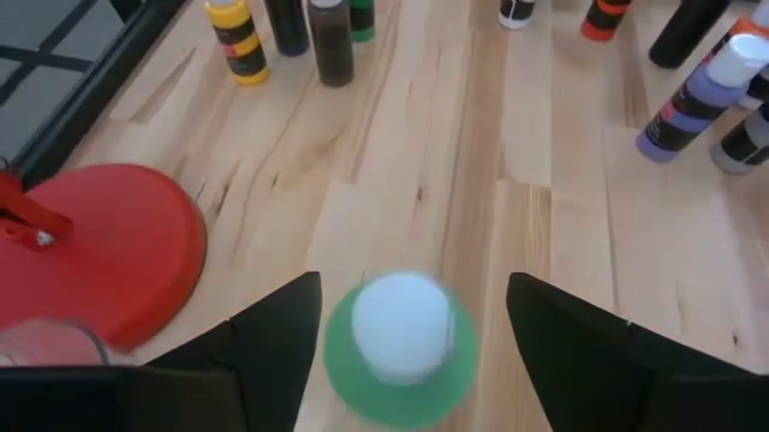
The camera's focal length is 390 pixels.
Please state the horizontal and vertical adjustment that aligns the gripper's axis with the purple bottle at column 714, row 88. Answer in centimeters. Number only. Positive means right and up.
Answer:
21, 5
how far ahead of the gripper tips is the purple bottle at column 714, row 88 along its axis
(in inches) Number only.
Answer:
7
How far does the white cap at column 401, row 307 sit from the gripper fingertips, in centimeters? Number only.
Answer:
1
